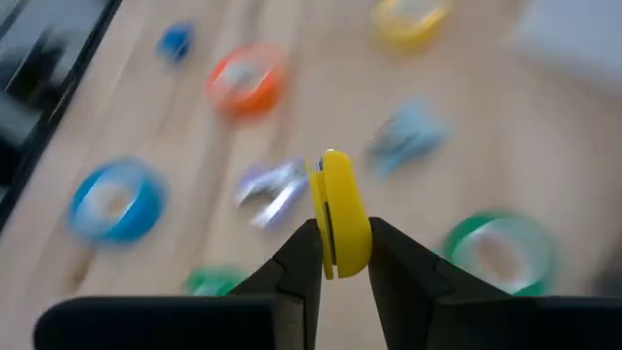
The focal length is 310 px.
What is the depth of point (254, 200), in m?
0.253
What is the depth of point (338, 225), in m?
0.093
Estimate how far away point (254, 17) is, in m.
0.355
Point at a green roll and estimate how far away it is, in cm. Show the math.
Position in the image: (498, 246)
Opposite edges: (458, 224), (553, 274)
Size in pixels = sqrt((553 - 458)**2 + (274 - 224)**2) = 107 px
Real size ~ 7.5 cm
Distance = focal length * real size / size in pixels = 310 * 7.5 / 107 = 21.7 cm
